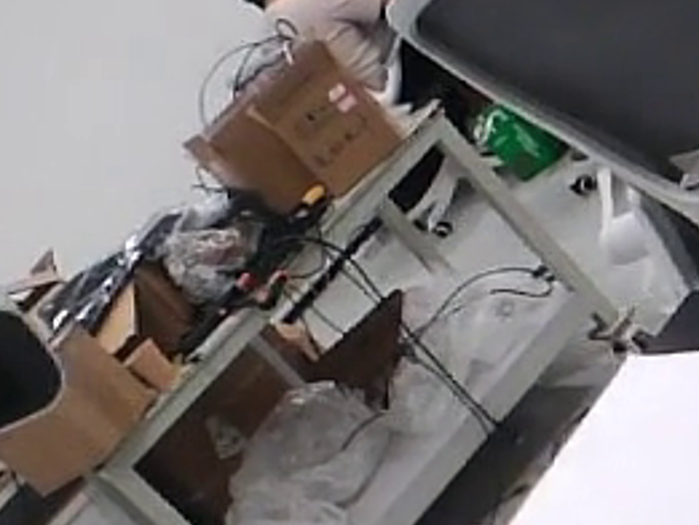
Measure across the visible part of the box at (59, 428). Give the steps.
Physical span ≈ 26.1 cm
Edge pixels: (19, 477), (116, 360)
Apparent span = √((116 − 19)² + (477 − 360)²) = 152 px
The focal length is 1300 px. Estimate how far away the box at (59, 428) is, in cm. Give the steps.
Distance = focal length × physical span / apparent span = 1300 × 26.1 / 152 = 223.2 cm
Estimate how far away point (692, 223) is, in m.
1.474
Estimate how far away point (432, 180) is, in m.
3.384
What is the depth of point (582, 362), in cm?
262.6
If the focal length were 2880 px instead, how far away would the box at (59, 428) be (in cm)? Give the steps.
Distance = focal length × physical span / apparent span = 2880 × 26.1 / 152 = 494.5 cm
